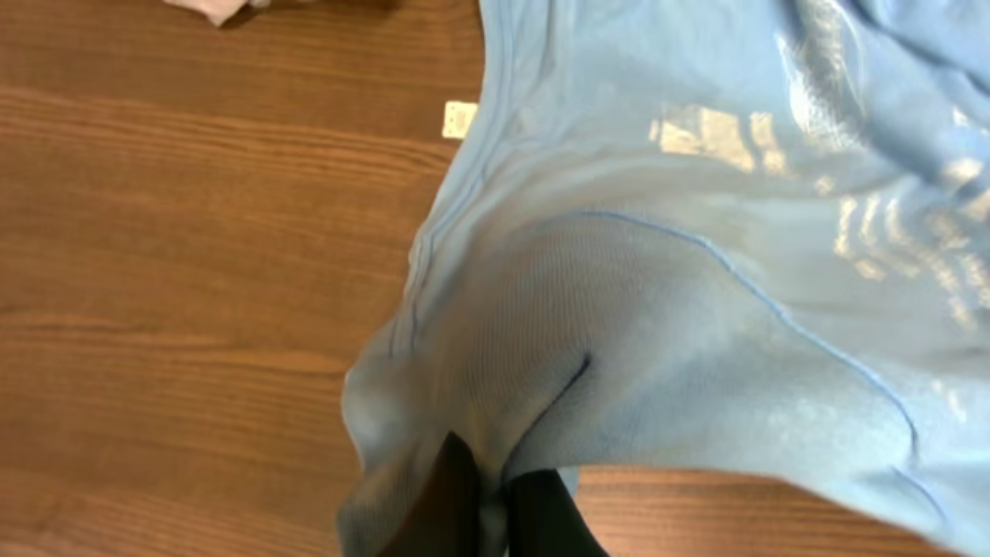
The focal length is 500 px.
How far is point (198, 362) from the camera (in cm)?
36.3
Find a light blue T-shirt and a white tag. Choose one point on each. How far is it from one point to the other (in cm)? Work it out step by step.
Light blue T-shirt: pixel (754, 198), depth ≈ 33.1 cm
White tag: pixel (458, 115), depth ≈ 35.6 cm
Gap in the image plane ≈ 20.7 cm
Depth gap = 35.6 - 33.1 = 2.5 cm
Total distance = √(gap in the image plane² + depth gap²) = √(20.7² + 2.5²) = 20.9 cm
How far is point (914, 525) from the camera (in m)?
0.322
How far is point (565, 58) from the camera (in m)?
0.341
